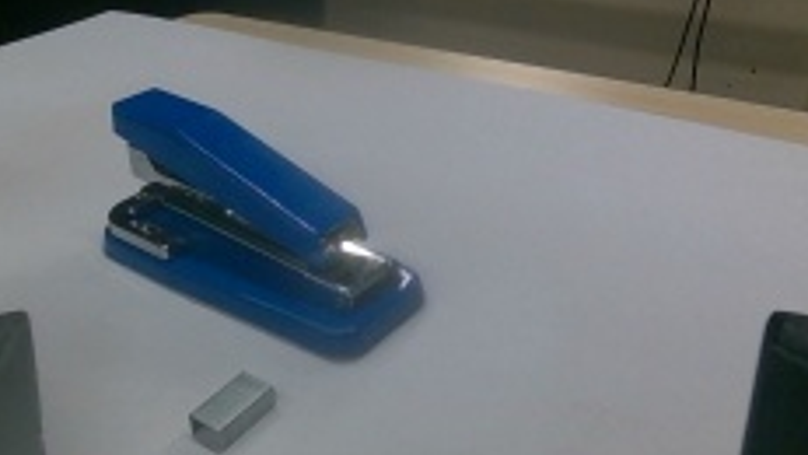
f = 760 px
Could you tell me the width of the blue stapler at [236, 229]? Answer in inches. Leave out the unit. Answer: 2.2
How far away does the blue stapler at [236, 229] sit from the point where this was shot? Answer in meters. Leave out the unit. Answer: 0.278
